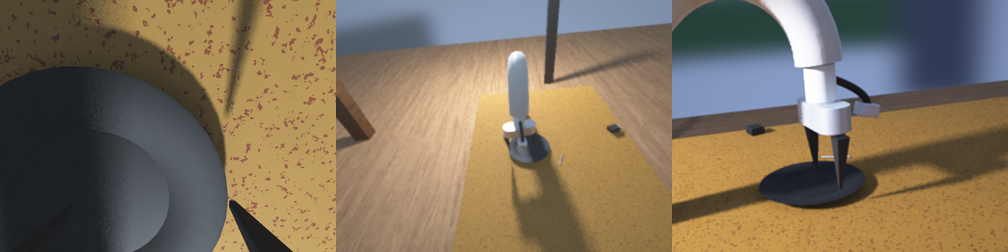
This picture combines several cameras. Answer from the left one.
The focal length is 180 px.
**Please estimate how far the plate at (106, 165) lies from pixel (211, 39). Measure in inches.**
4.5

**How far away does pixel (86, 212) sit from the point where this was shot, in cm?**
14.7

